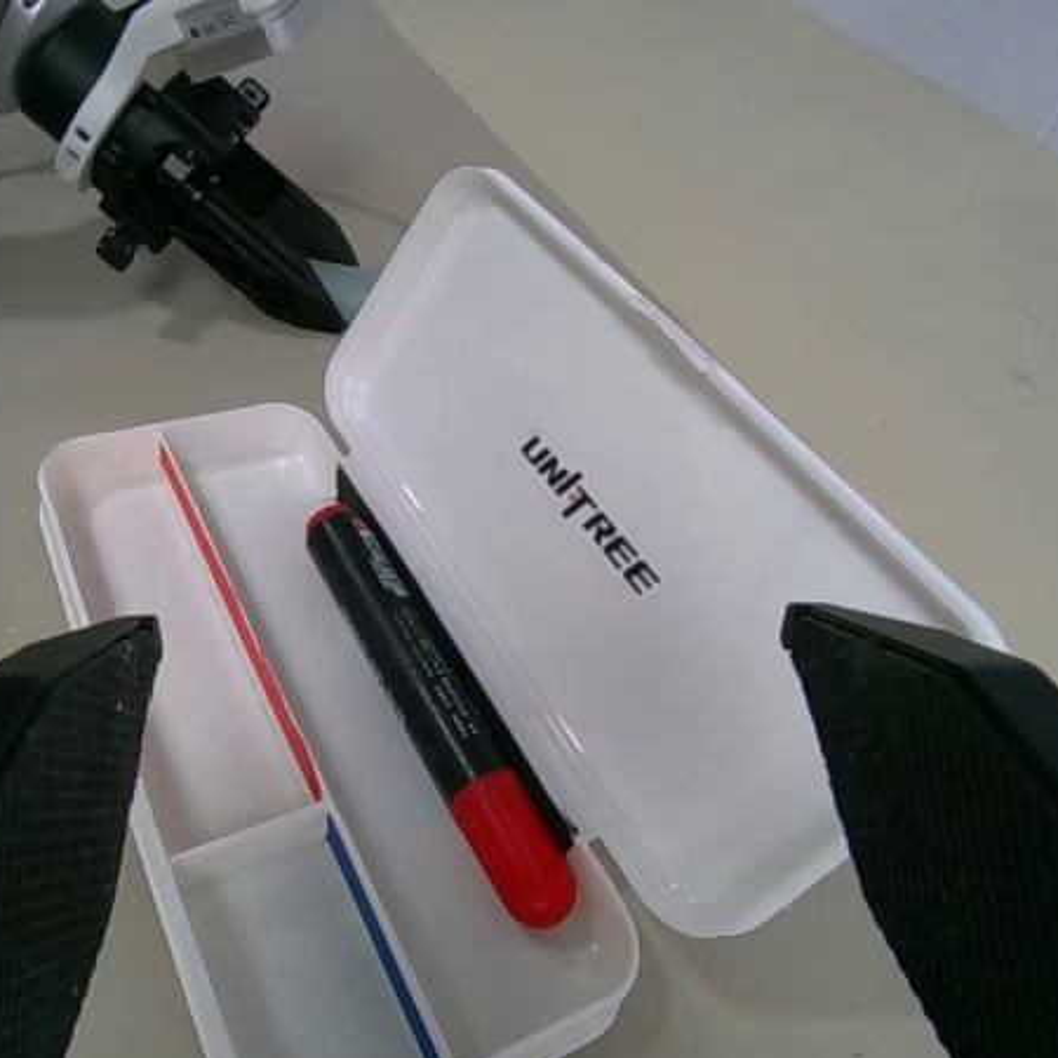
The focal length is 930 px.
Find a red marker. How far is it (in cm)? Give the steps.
Position in the image: (443, 706)
Endpoints: (410, 733), (472, 699)
Size in pixels = √((472 − 410)² + (733 − 699)²) = 71 px
Physical size ≈ 1.7 cm
Depth = focal length × physical size ÷ size in pixels = 930 × 1.7 ÷ 71 = 22.3 cm
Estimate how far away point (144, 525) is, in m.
0.266
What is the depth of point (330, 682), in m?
0.238
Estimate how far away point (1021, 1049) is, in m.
0.065
